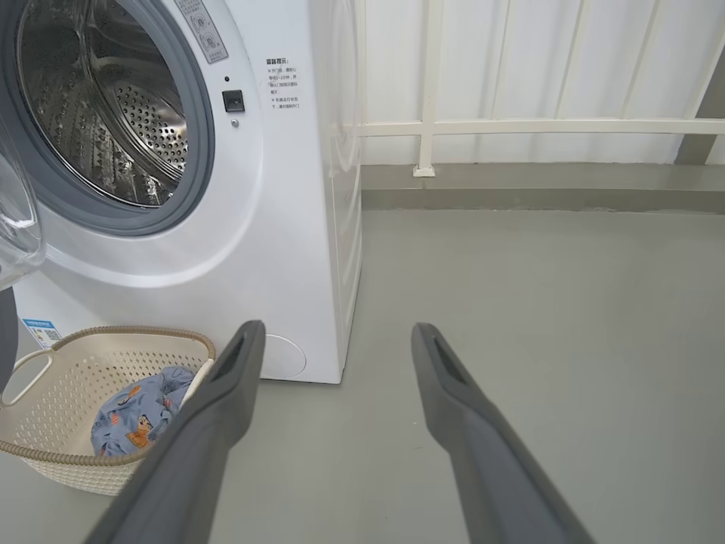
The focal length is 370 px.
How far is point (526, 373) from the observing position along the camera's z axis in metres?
0.654

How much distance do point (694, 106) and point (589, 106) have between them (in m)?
0.294

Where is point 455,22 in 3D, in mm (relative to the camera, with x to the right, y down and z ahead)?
(256, -690, 1051)

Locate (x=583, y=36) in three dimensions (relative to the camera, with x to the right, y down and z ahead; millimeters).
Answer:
(597, -638, 1051)

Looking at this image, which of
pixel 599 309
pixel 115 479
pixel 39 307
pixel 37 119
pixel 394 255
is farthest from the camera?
pixel 394 255

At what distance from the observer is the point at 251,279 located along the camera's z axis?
493 millimetres

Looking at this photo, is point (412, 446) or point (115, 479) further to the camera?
point (412, 446)

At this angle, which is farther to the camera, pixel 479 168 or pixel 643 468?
pixel 479 168

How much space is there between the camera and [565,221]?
3.649 ft

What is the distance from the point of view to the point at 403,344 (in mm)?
715

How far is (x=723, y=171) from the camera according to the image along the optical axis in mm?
1226

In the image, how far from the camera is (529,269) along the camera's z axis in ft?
3.003

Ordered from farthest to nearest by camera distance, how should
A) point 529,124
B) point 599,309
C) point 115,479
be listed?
point 529,124, point 599,309, point 115,479

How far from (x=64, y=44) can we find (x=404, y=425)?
79.7cm

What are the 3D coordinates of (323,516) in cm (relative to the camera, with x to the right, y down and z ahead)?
(-4.9, 30.7, 46.5)

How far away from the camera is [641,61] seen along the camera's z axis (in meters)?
1.039

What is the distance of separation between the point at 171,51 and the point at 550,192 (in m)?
1.087

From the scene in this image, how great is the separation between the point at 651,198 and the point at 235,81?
1.222m

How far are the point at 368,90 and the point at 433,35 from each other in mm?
229

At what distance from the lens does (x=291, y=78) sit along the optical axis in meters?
0.350

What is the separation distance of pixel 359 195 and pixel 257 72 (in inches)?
18.42

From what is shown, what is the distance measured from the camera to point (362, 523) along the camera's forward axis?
1.506 ft

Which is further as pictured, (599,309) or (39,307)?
(599,309)
